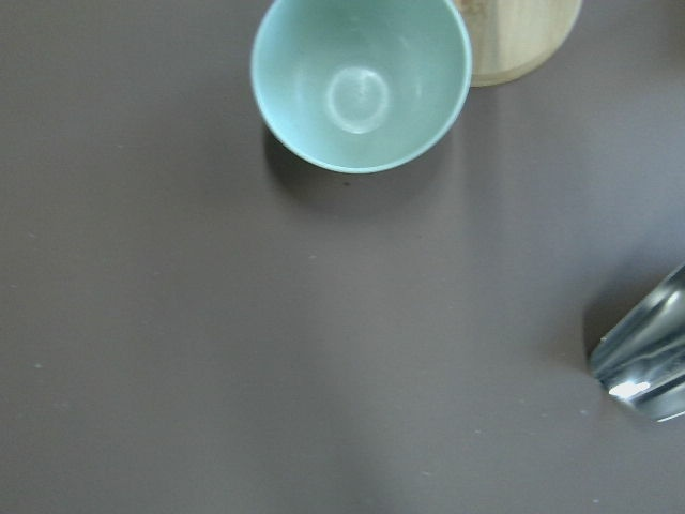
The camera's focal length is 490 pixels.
Say the depth of the surface at (305, 470). I need it in m. 0.353 meters
depth of the surface at (406, 165)
I need it in m. 0.357 meters
Report the depth value at the surface at (120, 362). I need it in m. 0.360 meters
What distance separates the surface at (130, 277) from the camera (m)? 0.361 meters
Report the depth value at the surface at (291, 167). I need it in m. 0.360 meters
Looking at this photo, what's the depth of the surface at (6, 427) (m)? 0.360 meters
Say the depth of the surface at (275, 240). I need it in m. 0.359 meters
